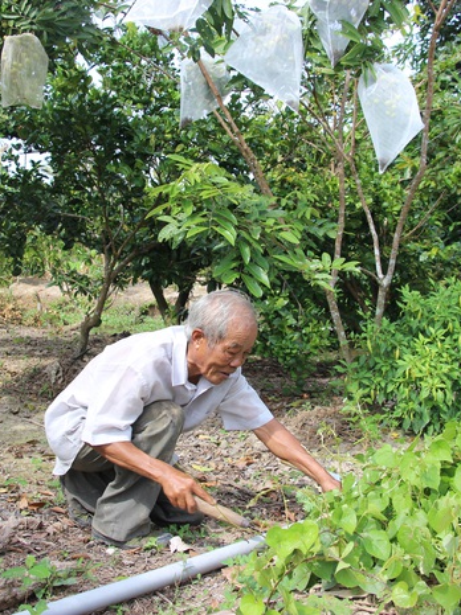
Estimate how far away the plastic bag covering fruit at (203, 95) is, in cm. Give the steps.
Opposite edges: (204, 52), (204, 118)
True size ≈ 34.3 cm
Size in pixels = 118 - 52 = 66 px
Focal length ≈ 780 px
Distance = focal length · true size / size in pixels = 780 · 34.3 / 66 = 405.4 cm
